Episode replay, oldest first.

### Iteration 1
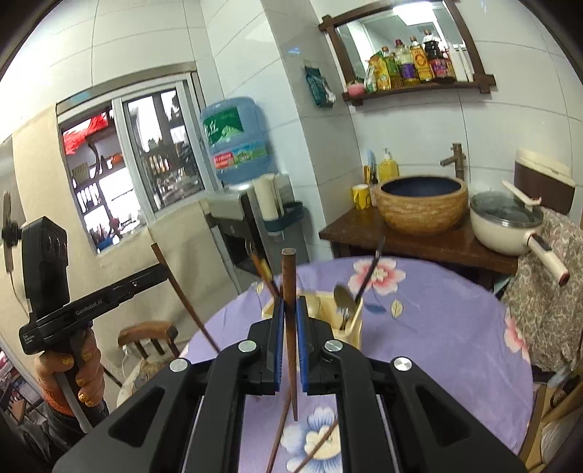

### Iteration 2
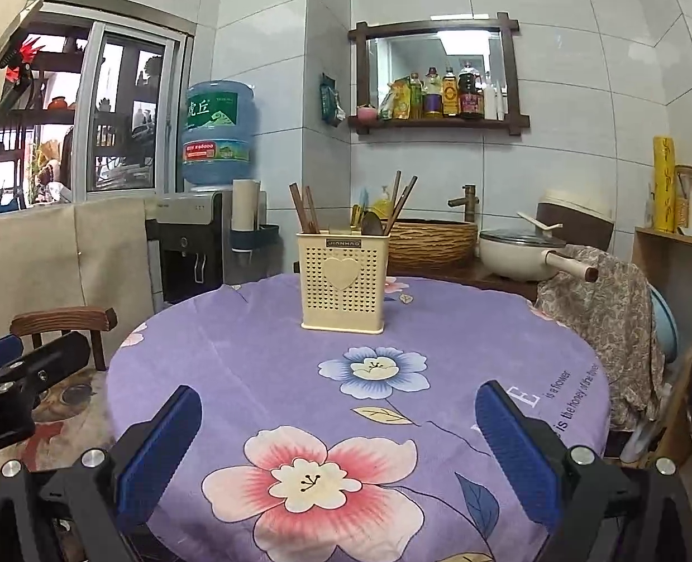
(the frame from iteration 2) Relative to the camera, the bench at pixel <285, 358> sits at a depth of 0.44m.
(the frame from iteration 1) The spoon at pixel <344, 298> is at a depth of 0.30m.
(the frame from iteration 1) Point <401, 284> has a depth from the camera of 0.51m.
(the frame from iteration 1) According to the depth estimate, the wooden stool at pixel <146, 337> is 0.58m from the camera.
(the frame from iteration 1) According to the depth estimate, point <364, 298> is 0.51m from the camera.
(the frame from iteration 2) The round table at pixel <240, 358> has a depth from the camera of 0.44m.
